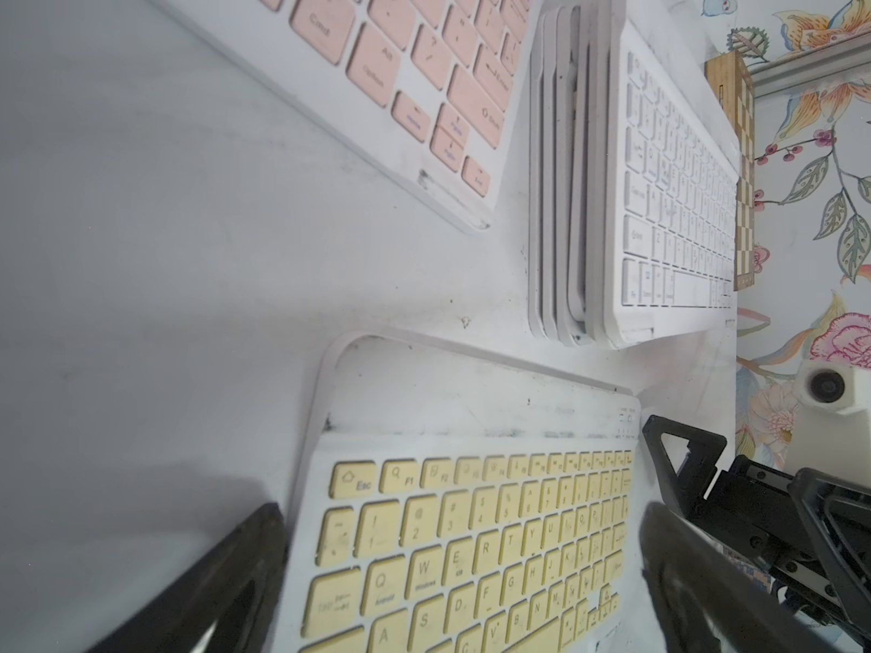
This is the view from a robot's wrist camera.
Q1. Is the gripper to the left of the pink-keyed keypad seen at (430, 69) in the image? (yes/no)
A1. No.

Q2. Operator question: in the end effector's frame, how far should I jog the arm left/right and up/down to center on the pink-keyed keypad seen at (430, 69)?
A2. Left 1.2 cm; up 10.3 cm.

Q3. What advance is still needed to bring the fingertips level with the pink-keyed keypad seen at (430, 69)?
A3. About 8.6 cm.

